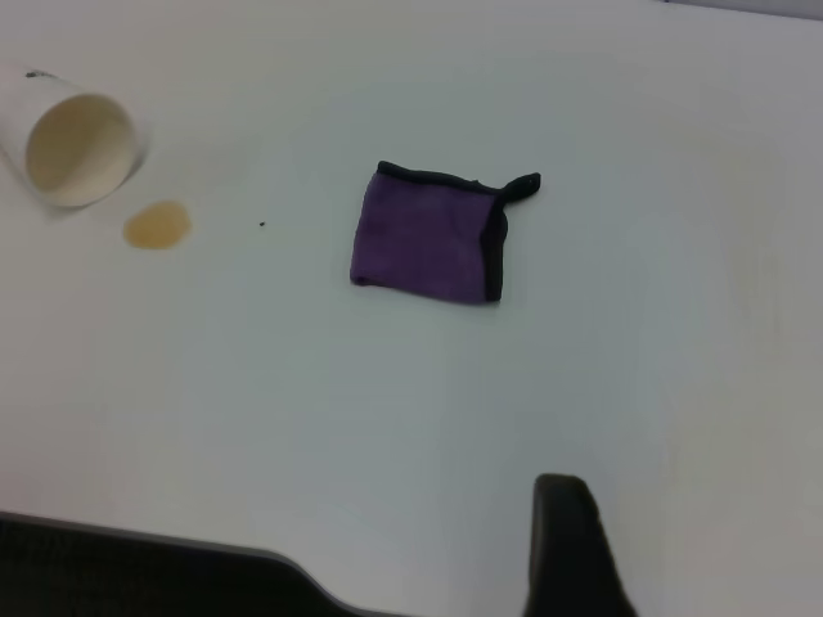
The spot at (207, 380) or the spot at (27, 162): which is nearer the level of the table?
Of the spot at (207, 380) and the spot at (27, 162), the spot at (207, 380) is lower.
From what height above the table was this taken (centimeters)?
The lens's height over the table is 47.0 cm.
